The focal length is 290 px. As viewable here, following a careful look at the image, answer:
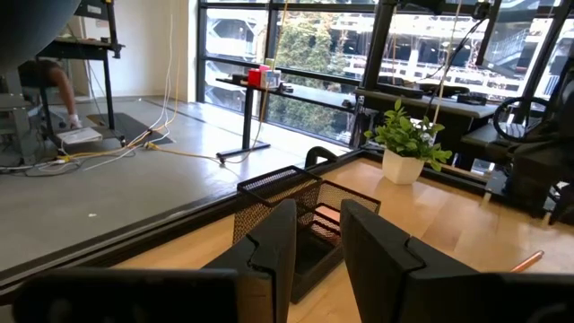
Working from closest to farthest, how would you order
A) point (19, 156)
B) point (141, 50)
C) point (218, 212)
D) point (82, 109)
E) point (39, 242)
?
point (218, 212) < point (39, 242) < point (19, 156) < point (82, 109) < point (141, 50)

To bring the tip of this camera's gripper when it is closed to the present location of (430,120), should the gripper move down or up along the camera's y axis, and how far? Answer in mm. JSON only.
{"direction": "up", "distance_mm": 170}

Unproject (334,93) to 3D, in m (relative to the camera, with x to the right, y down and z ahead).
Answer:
(0.405, -0.632, 2.593)

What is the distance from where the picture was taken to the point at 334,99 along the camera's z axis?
235.3 cm

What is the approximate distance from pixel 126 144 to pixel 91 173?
0.658 m

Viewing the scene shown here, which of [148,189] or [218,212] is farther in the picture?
[148,189]

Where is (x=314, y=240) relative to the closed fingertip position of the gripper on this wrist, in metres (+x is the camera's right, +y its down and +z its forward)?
(0.025, 0.087, 0.300)

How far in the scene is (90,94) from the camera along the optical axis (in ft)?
12.448

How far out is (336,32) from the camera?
334.5cm

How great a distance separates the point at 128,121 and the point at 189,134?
80.5 cm

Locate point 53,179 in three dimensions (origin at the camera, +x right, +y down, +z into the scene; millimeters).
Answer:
(-1750, 114, 2124)

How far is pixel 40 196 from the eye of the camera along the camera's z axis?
1895 mm

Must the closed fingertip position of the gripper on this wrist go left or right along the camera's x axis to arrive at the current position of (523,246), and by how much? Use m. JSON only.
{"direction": "right", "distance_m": 0.376}

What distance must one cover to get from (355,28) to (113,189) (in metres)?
2.875

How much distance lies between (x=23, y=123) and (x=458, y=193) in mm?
3057

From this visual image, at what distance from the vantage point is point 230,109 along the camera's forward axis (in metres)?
4.499

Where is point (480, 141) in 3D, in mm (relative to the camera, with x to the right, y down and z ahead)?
(602, -73, 908)

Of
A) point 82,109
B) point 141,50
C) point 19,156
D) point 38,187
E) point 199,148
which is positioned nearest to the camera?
point 38,187

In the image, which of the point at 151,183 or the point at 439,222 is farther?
the point at 151,183

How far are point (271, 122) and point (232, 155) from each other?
1115 mm

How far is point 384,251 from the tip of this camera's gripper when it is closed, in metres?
0.043

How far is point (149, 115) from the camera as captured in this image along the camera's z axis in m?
3.908

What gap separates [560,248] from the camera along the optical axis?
483 millimetres

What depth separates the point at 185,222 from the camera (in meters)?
0.386

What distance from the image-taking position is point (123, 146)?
287.2cm

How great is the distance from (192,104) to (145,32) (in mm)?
1184

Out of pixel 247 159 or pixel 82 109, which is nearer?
pixel 247 159
